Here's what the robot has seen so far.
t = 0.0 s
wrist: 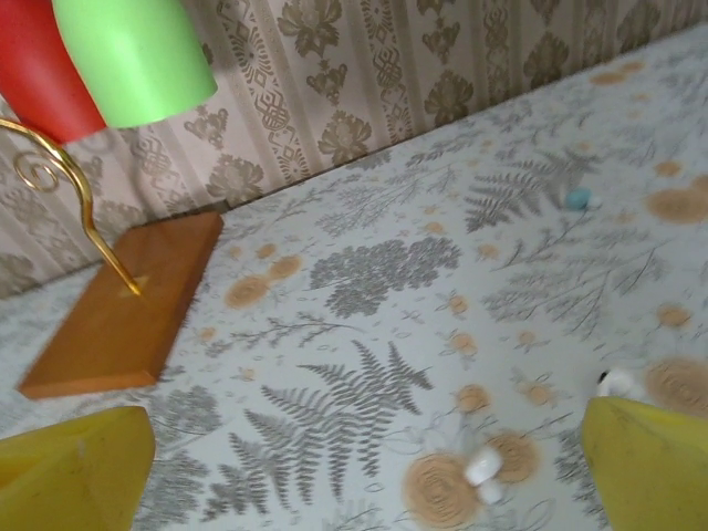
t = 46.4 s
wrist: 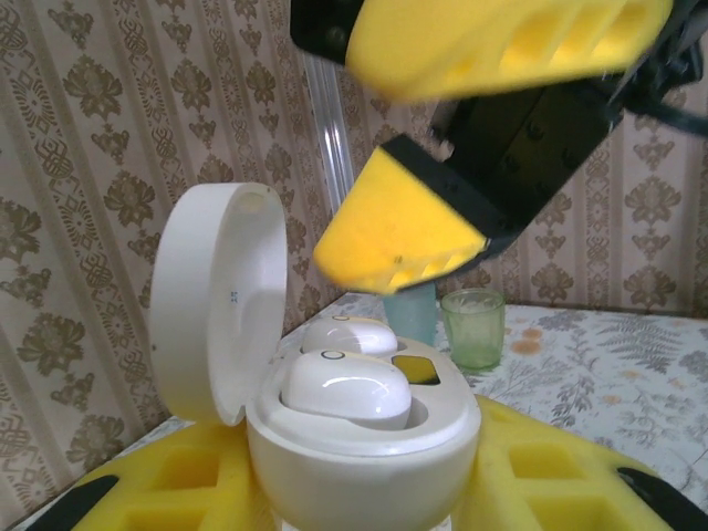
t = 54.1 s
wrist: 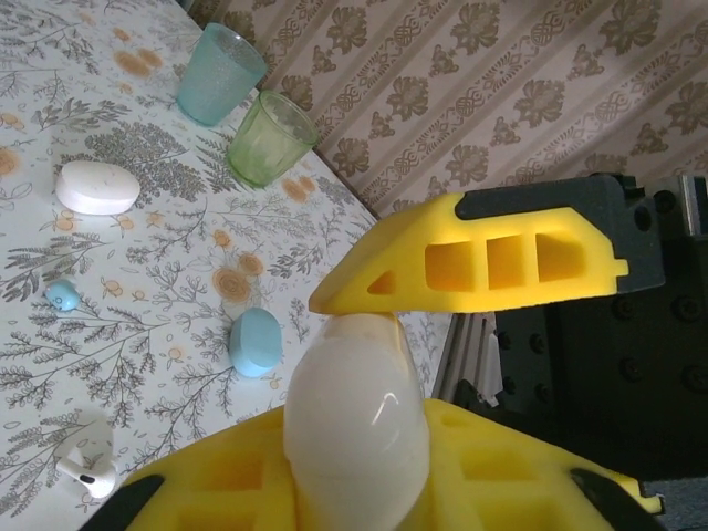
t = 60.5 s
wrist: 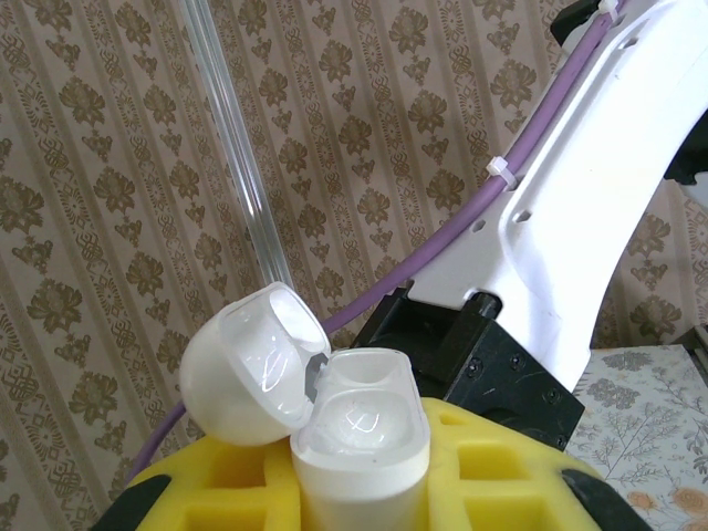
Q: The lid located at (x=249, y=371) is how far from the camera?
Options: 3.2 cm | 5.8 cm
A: 5.8 cm
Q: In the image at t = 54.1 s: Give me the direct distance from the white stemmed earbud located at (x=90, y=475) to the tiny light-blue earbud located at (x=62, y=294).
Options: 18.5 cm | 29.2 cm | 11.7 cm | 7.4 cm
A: 11.7 cm
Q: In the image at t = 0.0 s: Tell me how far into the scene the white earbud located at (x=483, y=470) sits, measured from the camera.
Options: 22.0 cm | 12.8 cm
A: 22.0 cm
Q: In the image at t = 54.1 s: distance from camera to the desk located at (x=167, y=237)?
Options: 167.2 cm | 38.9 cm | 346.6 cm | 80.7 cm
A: 38.9 cm
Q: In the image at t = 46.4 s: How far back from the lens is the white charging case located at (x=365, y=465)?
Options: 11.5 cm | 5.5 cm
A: 5.5 cm
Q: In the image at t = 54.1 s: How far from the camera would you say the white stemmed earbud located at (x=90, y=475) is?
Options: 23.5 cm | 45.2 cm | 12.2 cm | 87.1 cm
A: 23.5 cm
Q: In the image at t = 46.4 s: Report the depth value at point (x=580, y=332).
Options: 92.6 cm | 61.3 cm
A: 61.3 cm
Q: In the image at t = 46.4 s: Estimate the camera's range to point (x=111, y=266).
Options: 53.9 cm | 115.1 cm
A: 53.9 cm
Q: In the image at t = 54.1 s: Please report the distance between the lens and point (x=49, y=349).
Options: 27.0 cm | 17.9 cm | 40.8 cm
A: 27.0 cm
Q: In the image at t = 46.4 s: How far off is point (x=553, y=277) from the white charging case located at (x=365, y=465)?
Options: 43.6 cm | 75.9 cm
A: 75.9 cm
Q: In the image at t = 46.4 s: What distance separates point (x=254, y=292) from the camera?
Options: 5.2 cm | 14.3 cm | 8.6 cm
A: 8.6 cm
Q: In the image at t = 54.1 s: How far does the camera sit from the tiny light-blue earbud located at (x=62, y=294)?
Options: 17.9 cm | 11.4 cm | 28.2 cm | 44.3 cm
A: 28.2 cm
